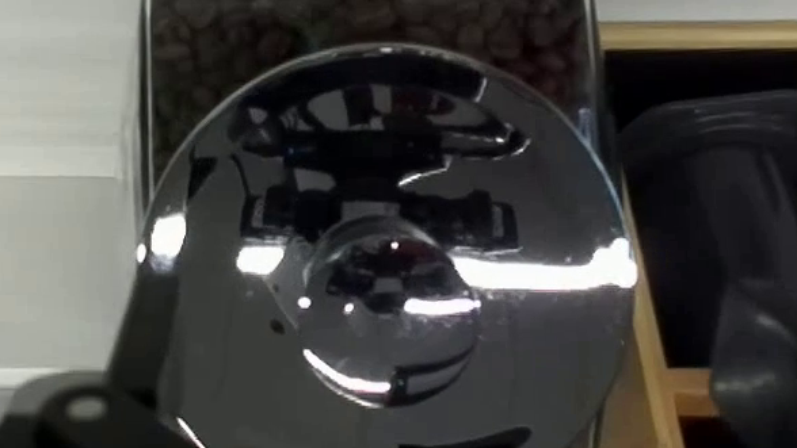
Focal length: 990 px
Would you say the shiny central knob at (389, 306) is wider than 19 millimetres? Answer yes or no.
yes
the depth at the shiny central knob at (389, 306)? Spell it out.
two hundred forty-six millimetres
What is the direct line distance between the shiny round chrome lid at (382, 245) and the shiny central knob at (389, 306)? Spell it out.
fifteen millimetres
